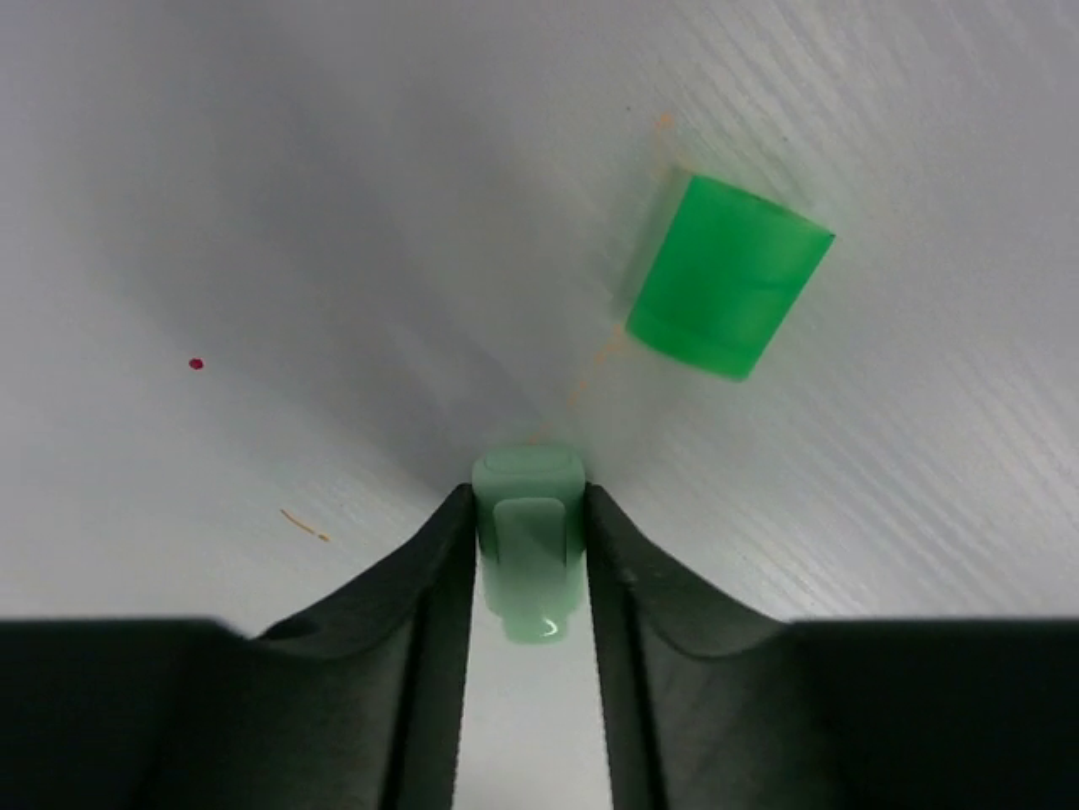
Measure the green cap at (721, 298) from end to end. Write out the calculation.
Actual size ≈ 3.0 cm
Edge pixels: (693, 363), (765, 201)
Size in the image = √((765 − 693)² + (363 − 201)²) = 177 px
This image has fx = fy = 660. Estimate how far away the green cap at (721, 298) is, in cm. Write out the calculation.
Distance = focal length × actual size / size in the image = 660 × 3.0 / 177 = 11.2 cm
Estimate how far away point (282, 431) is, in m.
0.145
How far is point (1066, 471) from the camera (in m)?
0.146
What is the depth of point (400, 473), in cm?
15.0
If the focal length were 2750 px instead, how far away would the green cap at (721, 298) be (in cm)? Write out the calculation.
Distance = focal length × actual size / size in the image = 2750 × 3.0 / 177 = 46.6 cm
